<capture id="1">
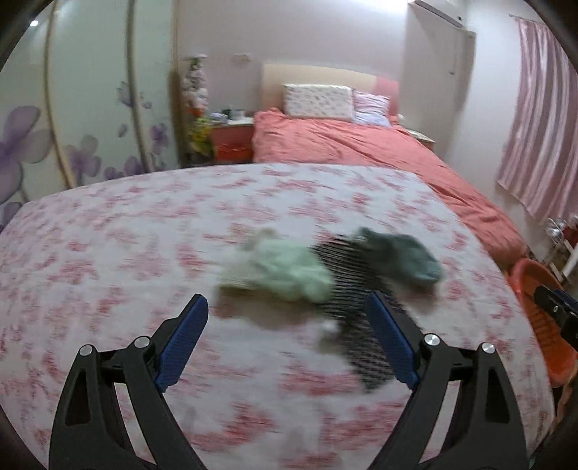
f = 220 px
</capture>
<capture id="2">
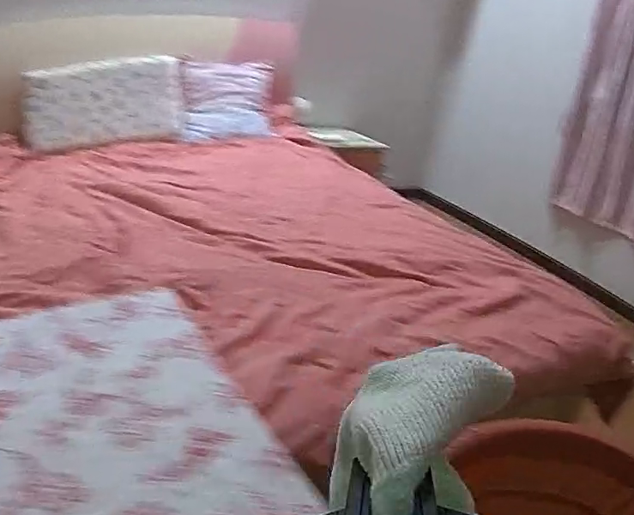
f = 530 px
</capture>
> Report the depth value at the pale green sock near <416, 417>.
10.9 cm
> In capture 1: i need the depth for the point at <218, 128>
178.9 cm
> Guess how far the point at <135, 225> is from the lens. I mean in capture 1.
25.4 cm
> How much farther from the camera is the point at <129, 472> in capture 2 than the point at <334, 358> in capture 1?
15.4 cm
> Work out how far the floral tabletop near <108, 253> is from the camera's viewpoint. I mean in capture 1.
21.2 cm
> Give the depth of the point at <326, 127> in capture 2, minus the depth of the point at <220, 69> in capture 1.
121.6 cm
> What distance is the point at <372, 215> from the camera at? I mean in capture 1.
29.4 cm
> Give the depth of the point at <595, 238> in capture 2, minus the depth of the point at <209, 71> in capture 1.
75.1 cm
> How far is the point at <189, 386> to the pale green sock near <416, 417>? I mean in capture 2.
31.1 cm
